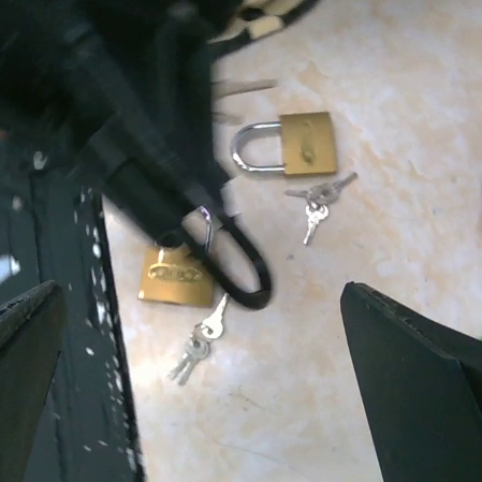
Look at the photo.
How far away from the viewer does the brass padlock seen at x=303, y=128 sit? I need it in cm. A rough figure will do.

~46cm.

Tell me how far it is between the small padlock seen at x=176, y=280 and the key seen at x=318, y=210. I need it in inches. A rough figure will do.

~6in.

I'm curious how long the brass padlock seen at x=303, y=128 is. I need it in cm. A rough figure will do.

~10cm.

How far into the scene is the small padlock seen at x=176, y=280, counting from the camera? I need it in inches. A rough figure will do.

~16in.

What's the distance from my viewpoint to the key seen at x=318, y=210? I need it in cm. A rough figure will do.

~44cm.

